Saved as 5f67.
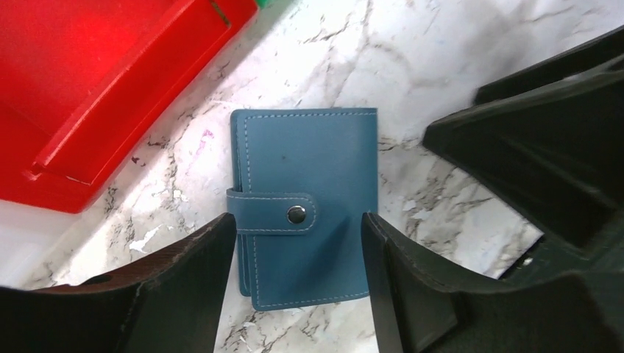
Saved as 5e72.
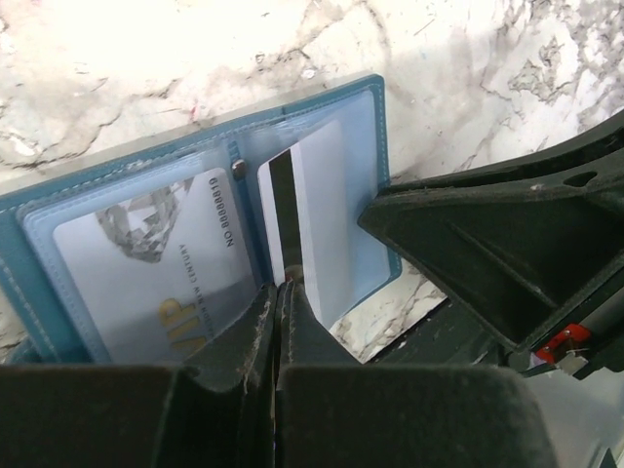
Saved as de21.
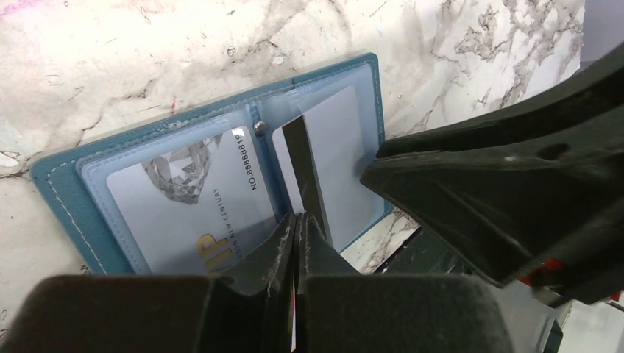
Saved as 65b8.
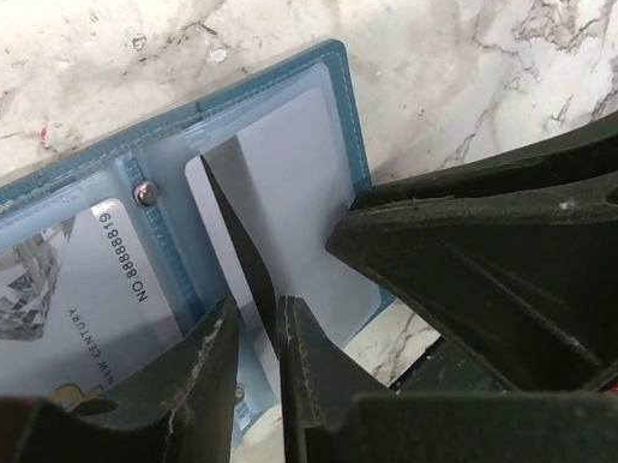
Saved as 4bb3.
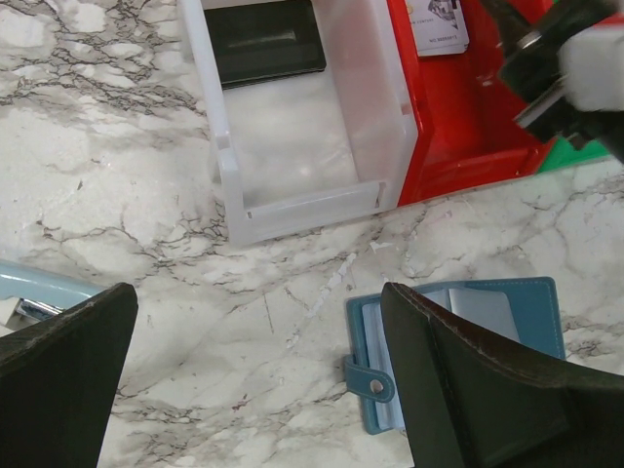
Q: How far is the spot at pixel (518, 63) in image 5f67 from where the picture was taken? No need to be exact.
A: 8in from the camera.
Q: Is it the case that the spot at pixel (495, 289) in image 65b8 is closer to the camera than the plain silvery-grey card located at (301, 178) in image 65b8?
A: yes
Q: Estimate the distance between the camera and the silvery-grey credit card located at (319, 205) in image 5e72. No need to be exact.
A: 7in from the camera.
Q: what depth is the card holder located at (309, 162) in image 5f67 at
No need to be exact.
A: The card holder located at (309, 162) in image 5f67 sits about 6in away.
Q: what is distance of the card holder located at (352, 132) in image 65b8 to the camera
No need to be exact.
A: Somewhere near 7in.
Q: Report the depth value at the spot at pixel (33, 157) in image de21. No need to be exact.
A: It's roughly 4in from the lens.
